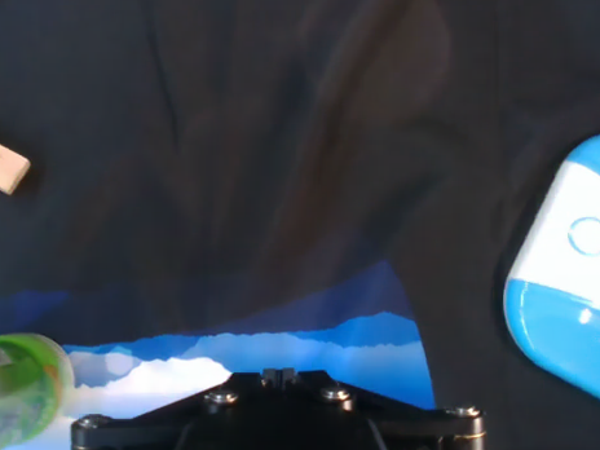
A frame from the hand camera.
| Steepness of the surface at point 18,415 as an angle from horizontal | 89° |
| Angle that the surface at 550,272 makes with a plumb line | 78° |
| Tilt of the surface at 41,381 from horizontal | 89° |
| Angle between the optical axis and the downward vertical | 7° |
